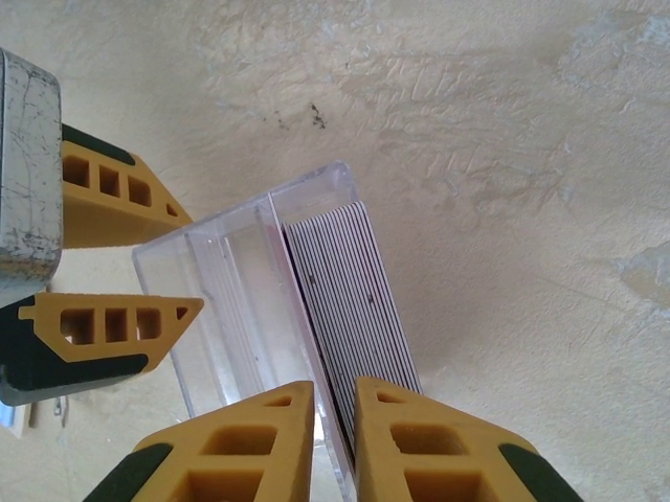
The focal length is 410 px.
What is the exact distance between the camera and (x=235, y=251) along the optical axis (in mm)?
194

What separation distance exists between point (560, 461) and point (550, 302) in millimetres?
64

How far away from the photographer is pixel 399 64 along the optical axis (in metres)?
0.164

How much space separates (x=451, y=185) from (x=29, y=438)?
0.995 feet

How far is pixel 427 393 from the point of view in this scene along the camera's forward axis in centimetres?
17.5

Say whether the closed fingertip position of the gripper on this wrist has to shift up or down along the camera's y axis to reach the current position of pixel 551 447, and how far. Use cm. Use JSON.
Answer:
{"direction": "down", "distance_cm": 4.4}

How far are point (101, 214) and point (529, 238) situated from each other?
15.6 centimetres

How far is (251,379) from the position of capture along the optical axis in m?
0.202

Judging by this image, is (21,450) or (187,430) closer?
(187,430)

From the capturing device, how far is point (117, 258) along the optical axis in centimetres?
22.4

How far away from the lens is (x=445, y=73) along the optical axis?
0.521ft

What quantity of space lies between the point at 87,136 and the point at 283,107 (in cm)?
7.9

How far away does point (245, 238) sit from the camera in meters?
0.192

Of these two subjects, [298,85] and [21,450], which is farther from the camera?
[21,450]

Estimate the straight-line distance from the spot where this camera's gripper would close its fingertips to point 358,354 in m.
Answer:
0.019

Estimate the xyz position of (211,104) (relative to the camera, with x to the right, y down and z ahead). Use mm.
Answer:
(-57, -68, 194)

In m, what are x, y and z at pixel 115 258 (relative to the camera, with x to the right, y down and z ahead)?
(-0.119, 0.006, 0.225)

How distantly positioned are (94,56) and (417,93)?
171 mm

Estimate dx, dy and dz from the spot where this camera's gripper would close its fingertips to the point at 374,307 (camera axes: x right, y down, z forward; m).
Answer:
(0.010, -0.018, 0.016)

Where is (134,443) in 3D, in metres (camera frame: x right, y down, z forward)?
(-0.114, 0.112, 0.235)

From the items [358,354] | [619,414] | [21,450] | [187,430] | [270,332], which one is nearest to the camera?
[187,430]

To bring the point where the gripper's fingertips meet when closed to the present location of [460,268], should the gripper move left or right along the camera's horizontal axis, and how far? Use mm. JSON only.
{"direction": "right", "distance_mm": 50}

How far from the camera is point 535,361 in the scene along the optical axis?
15.9cm

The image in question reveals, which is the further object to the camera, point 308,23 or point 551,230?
point 308,23

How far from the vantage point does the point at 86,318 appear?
0.124 metres

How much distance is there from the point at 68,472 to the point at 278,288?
19.7 cm

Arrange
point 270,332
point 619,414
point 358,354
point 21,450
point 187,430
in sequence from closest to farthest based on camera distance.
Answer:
point 187,430
point 358,354
point 619,414
point 270,332
point 21,450
